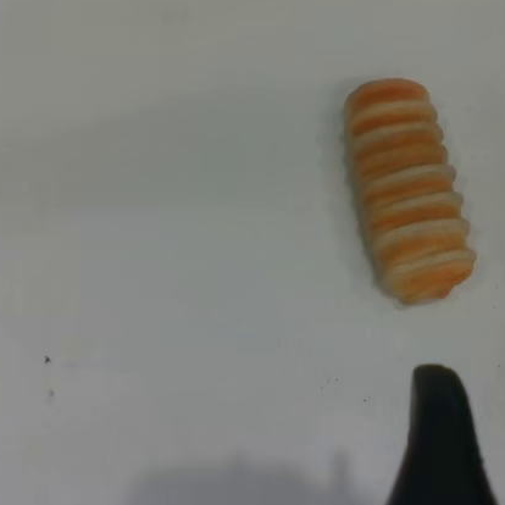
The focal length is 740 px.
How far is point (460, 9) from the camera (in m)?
0.546
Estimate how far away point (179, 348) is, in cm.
45.6
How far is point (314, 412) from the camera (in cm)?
45.0
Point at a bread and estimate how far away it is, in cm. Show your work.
Position in the image: (409, 189)
Opposite edges: (380, 79), (430, 299)
Size in pixels = sqrt((430 - 380)^2 + (299 - 79)^2) = 226 px
Physical size: about 14.8 cm
Depth = focal length * physical size / size in pixels = 740 * 14.8 / 226 = 48.5 cm
